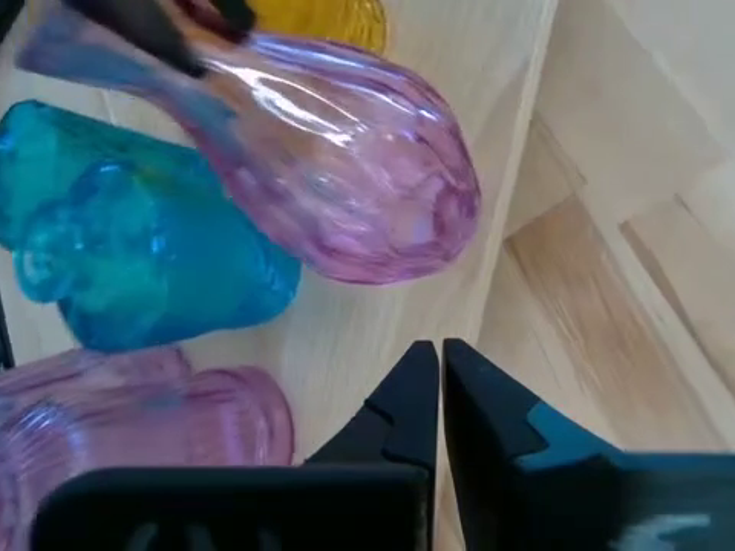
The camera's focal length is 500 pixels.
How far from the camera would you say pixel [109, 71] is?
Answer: around 3.9 inches
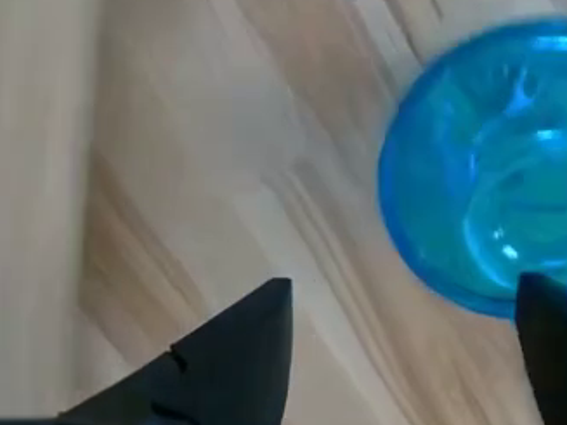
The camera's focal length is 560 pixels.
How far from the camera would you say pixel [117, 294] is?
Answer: around 9.9 inches
